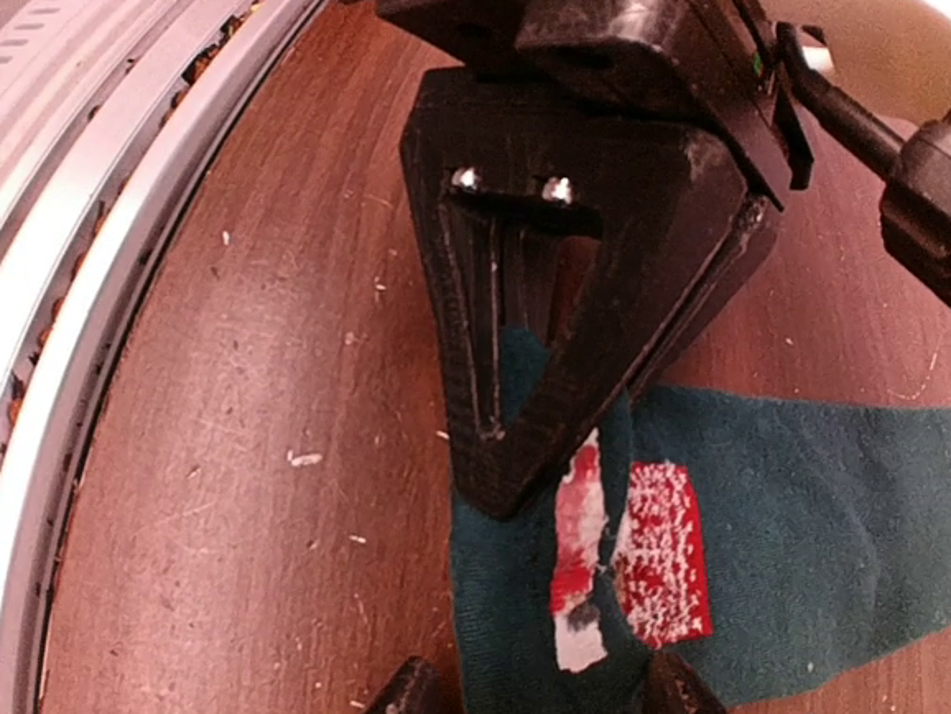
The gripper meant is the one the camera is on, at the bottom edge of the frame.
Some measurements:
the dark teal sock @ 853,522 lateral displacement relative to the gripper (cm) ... right 9.5
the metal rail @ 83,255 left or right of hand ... left
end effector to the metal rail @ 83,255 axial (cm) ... 5.8
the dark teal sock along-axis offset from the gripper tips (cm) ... 5.6
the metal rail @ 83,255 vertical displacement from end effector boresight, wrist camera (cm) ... up 7.3
